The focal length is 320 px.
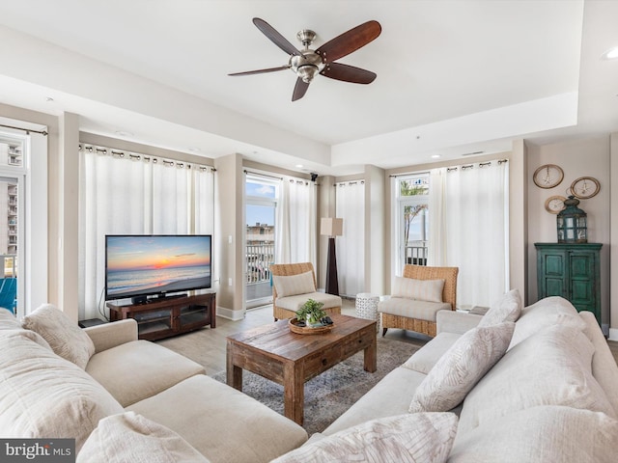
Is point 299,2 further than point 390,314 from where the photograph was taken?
No

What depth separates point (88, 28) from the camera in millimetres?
2385

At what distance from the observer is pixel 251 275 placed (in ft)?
18.0

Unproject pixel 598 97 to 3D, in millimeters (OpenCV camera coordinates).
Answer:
(2627, -1215, 2881)

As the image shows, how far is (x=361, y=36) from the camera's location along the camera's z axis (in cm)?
202

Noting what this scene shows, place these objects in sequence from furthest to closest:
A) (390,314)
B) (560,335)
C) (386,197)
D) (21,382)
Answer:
(386,197) > (390,314) > (560,335) > (21,382)

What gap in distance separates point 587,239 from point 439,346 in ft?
10.1

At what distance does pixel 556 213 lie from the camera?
13.6 ft

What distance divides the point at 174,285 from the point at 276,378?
2482mm

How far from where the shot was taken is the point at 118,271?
3613 millimetres

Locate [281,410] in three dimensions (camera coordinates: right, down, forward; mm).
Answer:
(-195, 1271, 2250)

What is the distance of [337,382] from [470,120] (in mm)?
3579

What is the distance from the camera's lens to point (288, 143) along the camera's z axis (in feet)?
15.5

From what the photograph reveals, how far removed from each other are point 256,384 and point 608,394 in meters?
2.26

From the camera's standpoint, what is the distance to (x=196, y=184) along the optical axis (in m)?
4.72

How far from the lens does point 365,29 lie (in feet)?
6.44

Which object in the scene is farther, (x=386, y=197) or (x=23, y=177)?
(x=386, y=197)

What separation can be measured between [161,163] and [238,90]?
5.52ft

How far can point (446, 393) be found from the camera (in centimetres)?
130

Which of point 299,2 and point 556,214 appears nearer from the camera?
point 299,2

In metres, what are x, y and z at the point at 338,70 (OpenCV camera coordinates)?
(0.23, -1.26, 2.49)

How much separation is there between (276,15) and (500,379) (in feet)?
8.26

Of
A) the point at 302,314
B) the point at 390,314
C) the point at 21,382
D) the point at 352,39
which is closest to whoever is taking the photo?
the point at 21,382
